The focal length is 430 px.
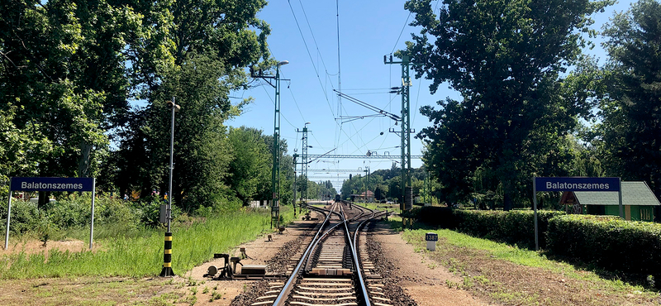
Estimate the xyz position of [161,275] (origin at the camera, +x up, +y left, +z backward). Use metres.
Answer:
(-3.14, 4.32, -10.94)

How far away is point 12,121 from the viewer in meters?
16.9

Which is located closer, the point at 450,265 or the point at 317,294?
the point at 317,294

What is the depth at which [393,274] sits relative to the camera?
37.4 ft

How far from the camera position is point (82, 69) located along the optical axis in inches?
793

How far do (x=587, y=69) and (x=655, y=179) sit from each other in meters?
11.6

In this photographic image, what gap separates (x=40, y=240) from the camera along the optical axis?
600 inches

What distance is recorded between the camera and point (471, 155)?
33156 millimetres

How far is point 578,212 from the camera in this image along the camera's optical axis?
31.5 metres

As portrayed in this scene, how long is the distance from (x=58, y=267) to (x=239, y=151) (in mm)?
32267

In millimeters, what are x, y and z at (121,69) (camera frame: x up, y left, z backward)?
(4113, 10375, -21203)

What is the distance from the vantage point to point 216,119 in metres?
26.8

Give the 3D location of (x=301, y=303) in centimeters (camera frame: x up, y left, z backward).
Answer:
(-277, 53, -791)

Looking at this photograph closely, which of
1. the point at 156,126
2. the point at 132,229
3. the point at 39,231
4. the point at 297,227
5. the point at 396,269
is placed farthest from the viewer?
the point at 297,227

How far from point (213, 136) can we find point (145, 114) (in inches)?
196

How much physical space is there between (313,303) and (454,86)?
29448 mm

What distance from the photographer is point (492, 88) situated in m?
29.4

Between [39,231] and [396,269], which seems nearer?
[396,269]

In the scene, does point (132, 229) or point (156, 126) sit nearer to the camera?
point (132, 229)

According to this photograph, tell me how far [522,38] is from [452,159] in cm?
1000

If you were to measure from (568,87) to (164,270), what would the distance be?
30.4 meters

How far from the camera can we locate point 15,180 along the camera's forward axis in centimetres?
1434

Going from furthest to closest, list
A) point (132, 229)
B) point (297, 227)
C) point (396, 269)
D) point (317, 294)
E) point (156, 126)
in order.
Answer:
point (297, 227) → point (156, 126) → point (132, 229) → point (396, 269) → point (317, 294)
